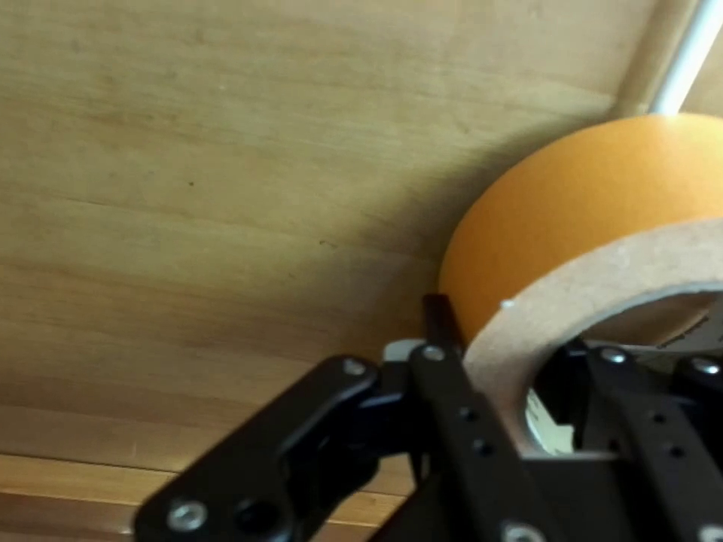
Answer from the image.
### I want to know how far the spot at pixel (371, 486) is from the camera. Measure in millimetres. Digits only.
290

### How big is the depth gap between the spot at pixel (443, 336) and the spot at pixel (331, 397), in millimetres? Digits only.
29

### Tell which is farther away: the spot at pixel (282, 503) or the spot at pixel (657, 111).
spot at pixel (657, 111)

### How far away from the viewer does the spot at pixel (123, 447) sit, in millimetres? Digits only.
271

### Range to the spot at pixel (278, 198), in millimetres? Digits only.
181

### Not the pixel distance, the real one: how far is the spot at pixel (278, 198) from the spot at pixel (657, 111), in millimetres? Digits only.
117

